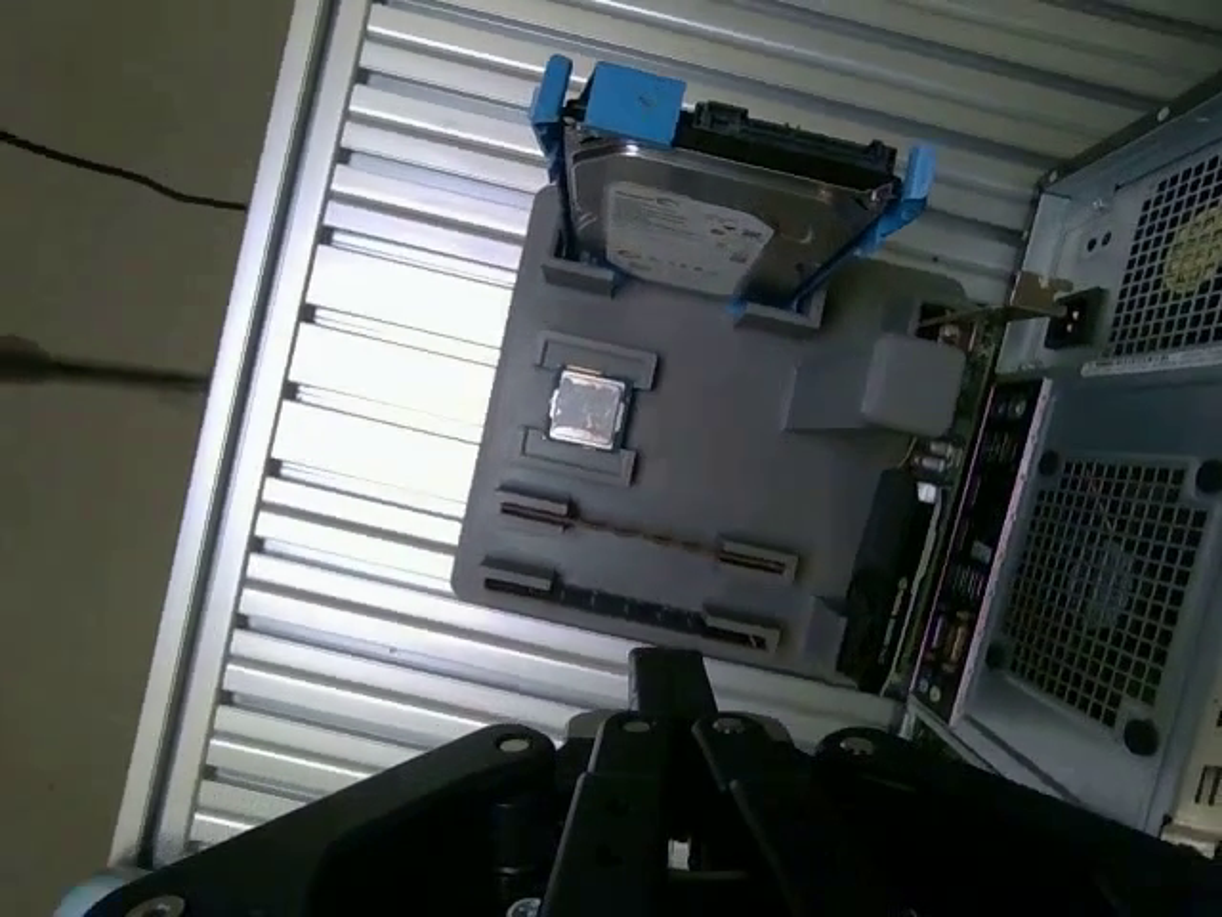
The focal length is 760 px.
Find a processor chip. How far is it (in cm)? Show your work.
Position in the image: (587, 405)
Edges: (550, 401), (623, 416)
Apparent span = √((623 − 550)² + (416 − 401)²) = 75 px
Real span ≈ 3.5 cm
Depth = focal length × real span / apparent span = 760 × 3.5 / 75 = 35.5 cm
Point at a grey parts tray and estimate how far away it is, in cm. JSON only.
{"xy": [655, 505], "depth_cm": 36.7}
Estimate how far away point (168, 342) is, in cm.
111.1
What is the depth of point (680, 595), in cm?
36.9
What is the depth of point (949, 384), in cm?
23.2
